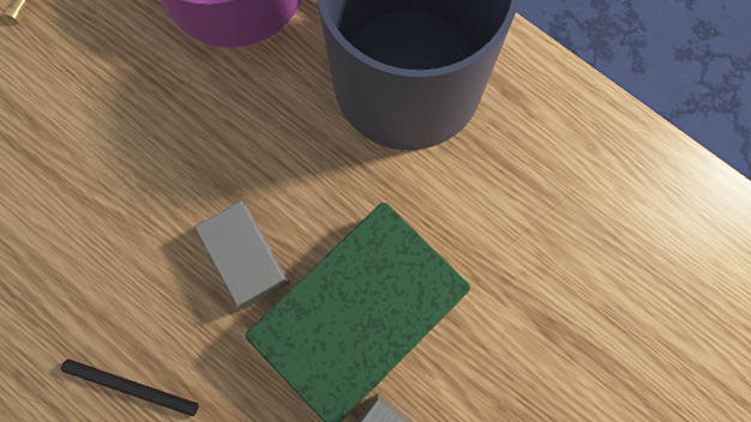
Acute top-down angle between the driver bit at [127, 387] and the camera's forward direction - 69 deg
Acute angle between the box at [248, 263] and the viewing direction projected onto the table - 28 deg
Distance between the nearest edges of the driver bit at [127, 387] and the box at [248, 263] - 5.9 cm
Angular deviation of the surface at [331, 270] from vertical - 90 deg
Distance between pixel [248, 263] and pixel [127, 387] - 9.9 cm
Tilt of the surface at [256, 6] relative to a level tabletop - 90 deg
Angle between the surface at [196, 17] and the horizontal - 90 deg
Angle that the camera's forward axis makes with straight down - 13 deg
